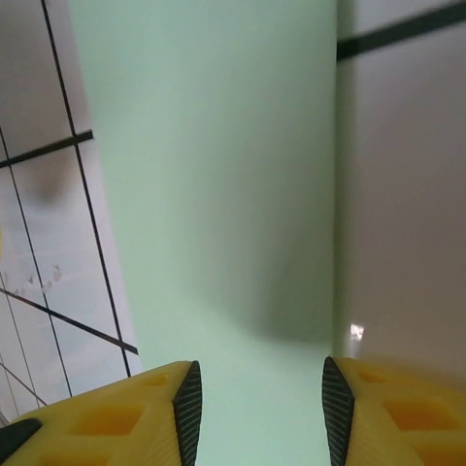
how far is the hand from the green paper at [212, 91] at the finger tips
Report lengths in centimeters.
8 cm
